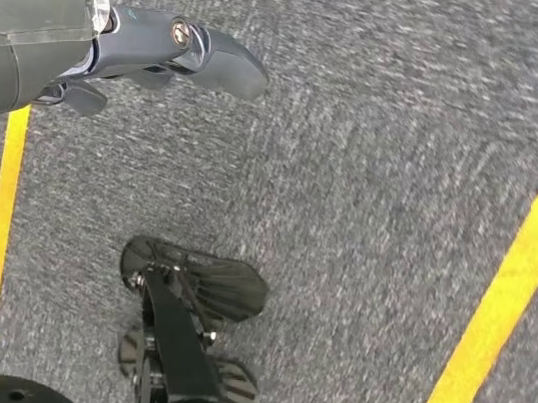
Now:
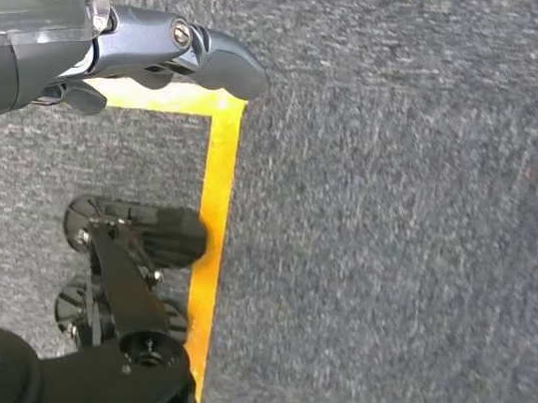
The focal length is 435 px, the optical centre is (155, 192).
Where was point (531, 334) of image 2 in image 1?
out of view
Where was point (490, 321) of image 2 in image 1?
out of view
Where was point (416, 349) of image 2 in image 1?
out of view
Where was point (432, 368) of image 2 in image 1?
out of view
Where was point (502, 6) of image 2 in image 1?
out of view
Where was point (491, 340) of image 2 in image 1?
out of view
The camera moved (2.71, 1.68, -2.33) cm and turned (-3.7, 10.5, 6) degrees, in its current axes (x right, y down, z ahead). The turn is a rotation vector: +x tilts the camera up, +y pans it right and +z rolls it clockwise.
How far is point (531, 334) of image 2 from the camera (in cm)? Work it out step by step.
Match in image 1: out of view, so can't triangulate
Estimated depth ≈ 36.1 cm
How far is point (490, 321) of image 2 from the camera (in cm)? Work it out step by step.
Match in image 1: out of view, so can't triangulate
Estimated depth ≈ 36.3 cm
